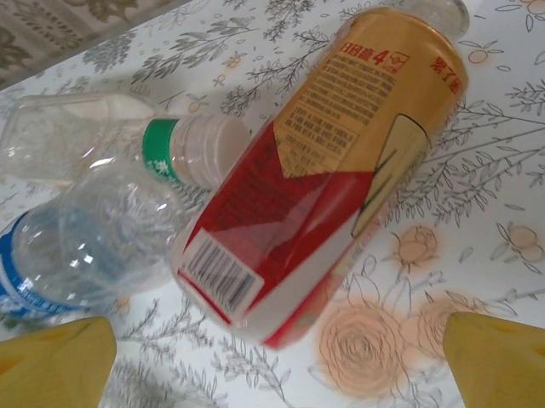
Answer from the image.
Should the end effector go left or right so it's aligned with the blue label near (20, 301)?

Left

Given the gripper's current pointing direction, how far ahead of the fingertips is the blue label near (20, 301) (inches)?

2.8 inches

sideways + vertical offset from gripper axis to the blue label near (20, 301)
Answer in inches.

Left 5.4 inches, down 2.0 inches

